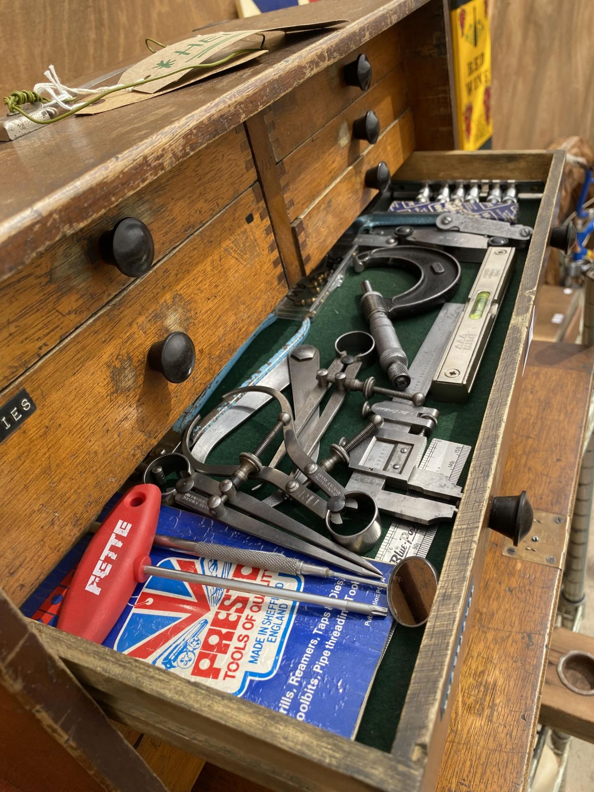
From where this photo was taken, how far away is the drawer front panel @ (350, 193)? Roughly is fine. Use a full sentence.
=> The range from the camera to the drawer front panel @ (350, 193) is 24 inches.
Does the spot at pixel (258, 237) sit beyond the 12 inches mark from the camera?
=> Yes
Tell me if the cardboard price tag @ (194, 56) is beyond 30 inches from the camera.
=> No
